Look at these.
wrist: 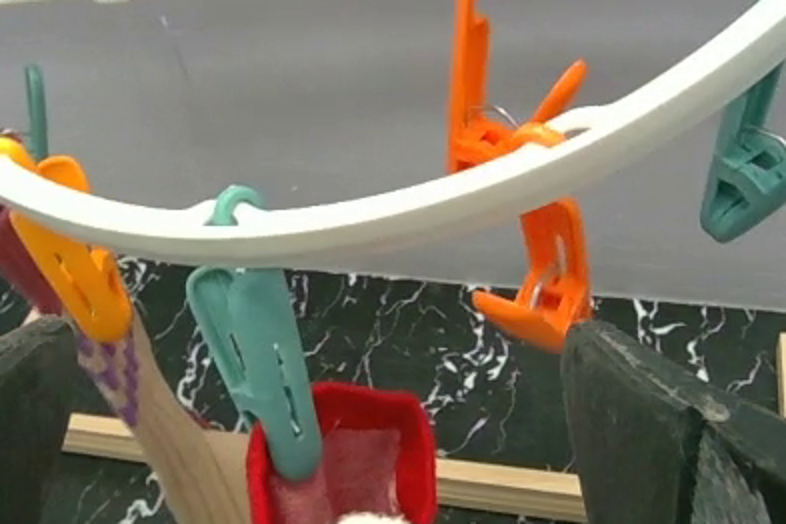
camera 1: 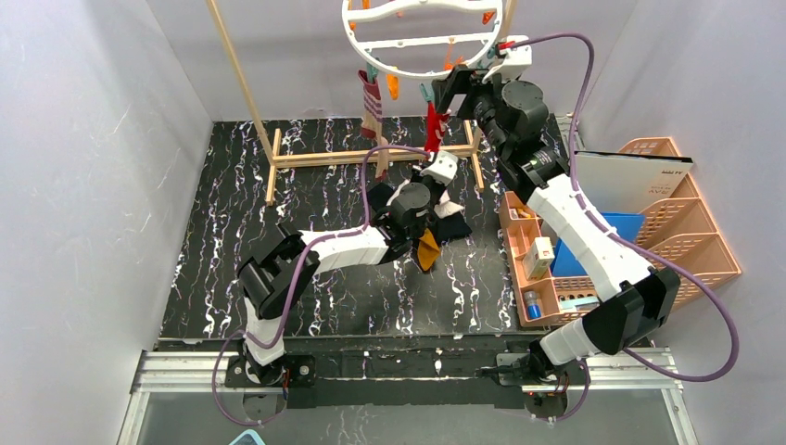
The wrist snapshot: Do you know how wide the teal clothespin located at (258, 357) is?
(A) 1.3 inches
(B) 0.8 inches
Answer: (B) 0.8 inches
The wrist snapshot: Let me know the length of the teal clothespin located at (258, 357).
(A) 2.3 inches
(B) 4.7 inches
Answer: (A) 2.3 inches
